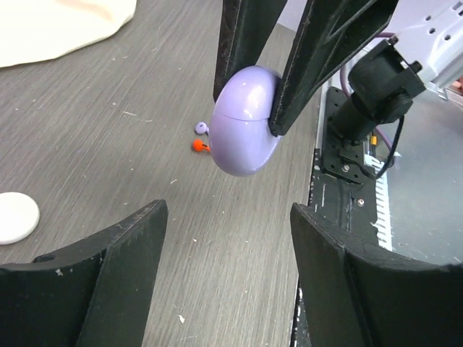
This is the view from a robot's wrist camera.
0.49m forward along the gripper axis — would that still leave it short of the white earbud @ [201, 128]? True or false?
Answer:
False.
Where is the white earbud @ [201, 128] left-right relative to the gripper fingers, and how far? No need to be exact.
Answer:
The sideways correction needed to align the end effector with the white earbud @ [201, 128] is 4cm to the left.
